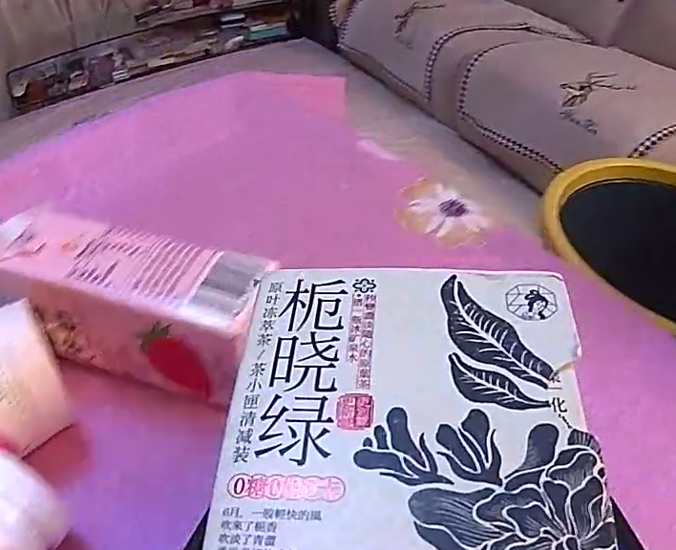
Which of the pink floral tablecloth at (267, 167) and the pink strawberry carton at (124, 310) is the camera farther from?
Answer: pink floral tablecloth
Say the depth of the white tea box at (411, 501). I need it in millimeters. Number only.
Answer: 94
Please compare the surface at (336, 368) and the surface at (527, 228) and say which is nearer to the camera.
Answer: surface at (336, 368)
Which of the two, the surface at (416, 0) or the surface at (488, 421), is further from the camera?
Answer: surface at (416, 0)
